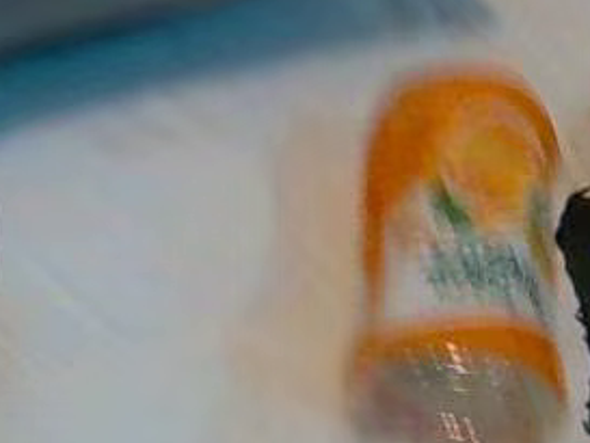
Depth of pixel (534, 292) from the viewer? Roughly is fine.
23 cm.
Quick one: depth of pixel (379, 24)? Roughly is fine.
34 cm.
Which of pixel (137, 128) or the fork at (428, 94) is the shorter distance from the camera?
Fork not found.
